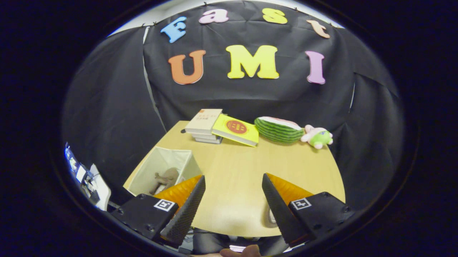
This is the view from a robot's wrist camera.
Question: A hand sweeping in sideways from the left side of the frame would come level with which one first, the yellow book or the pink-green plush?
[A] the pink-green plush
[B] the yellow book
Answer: B

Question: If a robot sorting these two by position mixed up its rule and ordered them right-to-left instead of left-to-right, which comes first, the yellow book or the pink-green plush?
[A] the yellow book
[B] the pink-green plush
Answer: B

